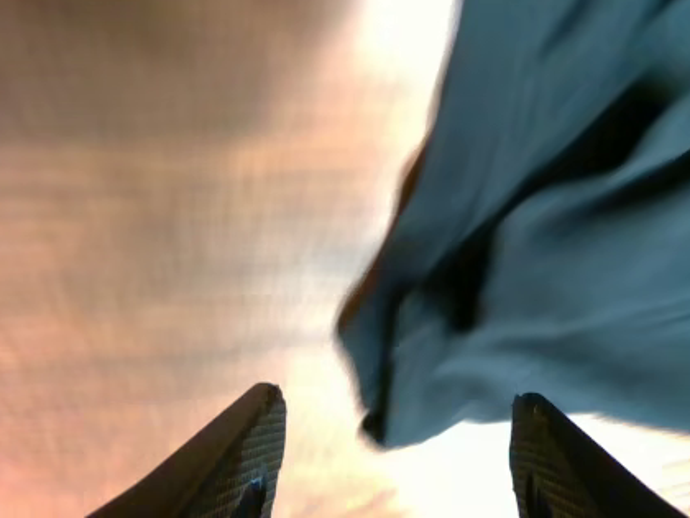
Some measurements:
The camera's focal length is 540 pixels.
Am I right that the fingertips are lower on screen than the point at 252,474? no
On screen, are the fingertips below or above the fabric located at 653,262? below
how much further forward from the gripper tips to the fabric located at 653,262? 8.3 centimetres
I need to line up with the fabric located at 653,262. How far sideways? right by 8.4 centimetres
